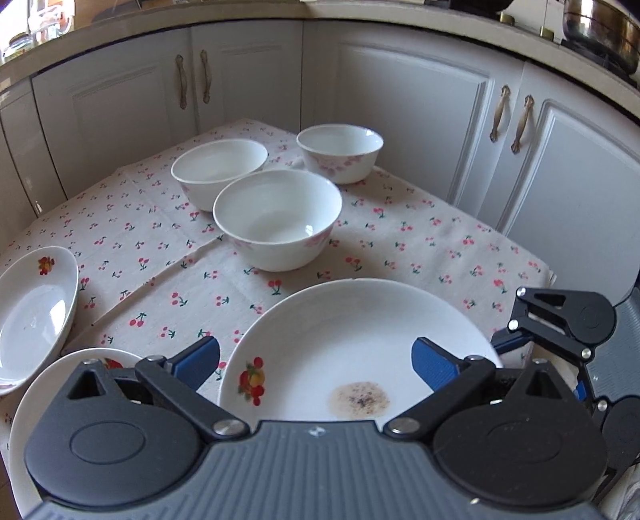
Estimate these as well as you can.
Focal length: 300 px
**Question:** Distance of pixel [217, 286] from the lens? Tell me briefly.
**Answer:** Pixel [217, 286] lies at roughly 248 mm from the camera.

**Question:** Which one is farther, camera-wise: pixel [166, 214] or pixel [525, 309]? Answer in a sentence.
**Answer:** Ranking pixel [166, 214] and pixel [525, 309] by depth, the farther comes out as pixel [166, 214].

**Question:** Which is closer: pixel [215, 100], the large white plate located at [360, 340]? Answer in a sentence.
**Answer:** When pixel [215, 100] and the large white plate located at [360, 340] are compared by distance to the camera, the closer is the large white plate located at [360, 340].

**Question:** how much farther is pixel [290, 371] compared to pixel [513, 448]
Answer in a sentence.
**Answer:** The offset in depth of pixel [290, 371] relative to pixel [513, 448] is 148 mm.

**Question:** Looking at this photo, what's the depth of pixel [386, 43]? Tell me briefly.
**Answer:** The z-distance from the camera to pixel [386, 43] is 577 mm.

